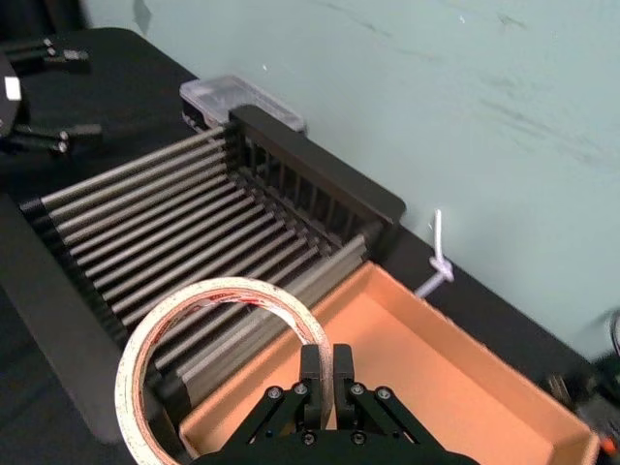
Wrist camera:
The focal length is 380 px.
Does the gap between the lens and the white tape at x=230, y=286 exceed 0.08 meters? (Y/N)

Y

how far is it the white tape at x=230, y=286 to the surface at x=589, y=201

0.279 meters

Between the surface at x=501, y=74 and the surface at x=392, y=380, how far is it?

0.258 meters

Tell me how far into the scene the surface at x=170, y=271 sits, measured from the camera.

0.352 meters

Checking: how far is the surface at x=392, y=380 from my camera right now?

0.308 meters

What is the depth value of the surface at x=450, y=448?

0.278 meters

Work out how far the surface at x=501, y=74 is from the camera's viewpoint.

0.296 meters

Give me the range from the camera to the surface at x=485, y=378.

0.304 meters

